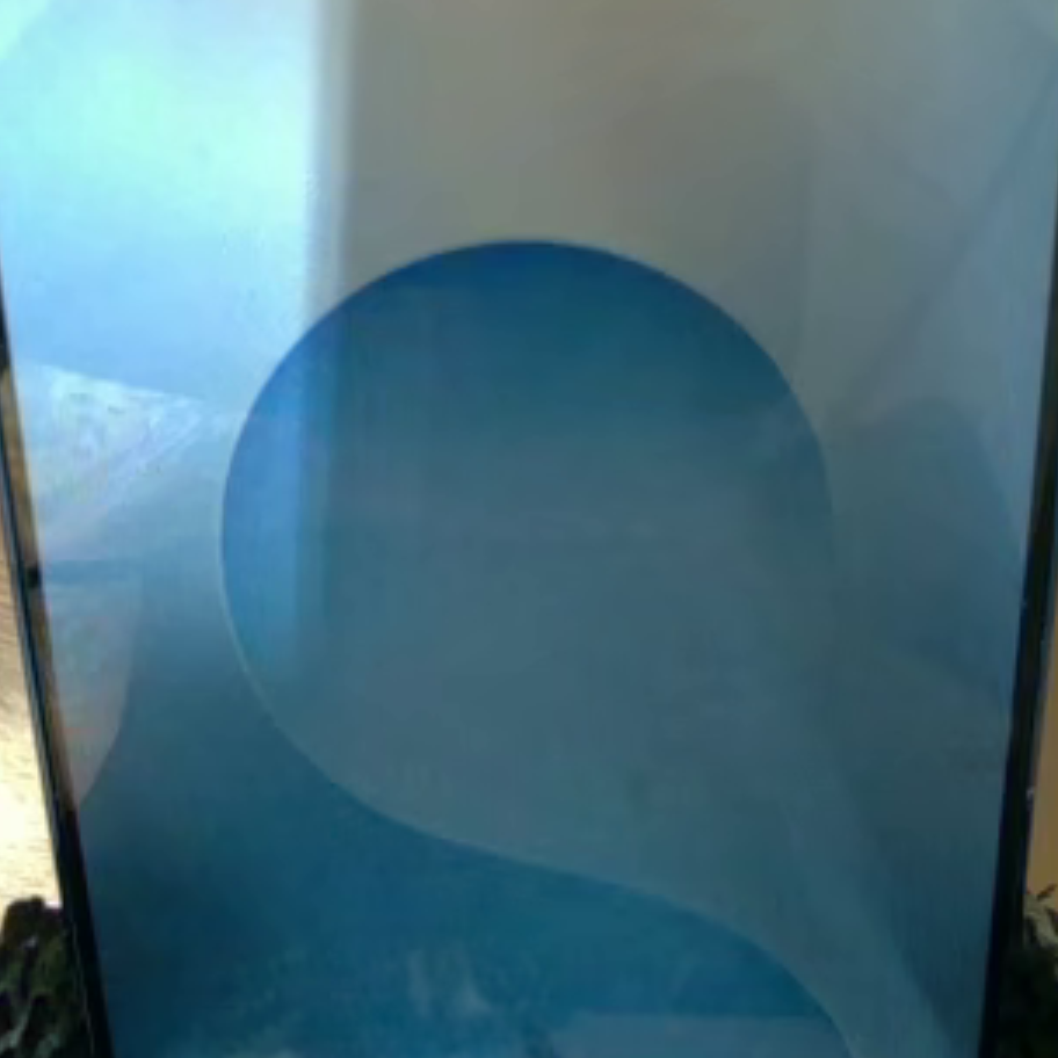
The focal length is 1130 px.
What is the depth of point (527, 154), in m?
0.087
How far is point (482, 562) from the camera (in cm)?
9.3
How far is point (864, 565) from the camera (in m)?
0.095
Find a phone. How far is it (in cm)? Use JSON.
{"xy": [527, 262], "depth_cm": 8.9}
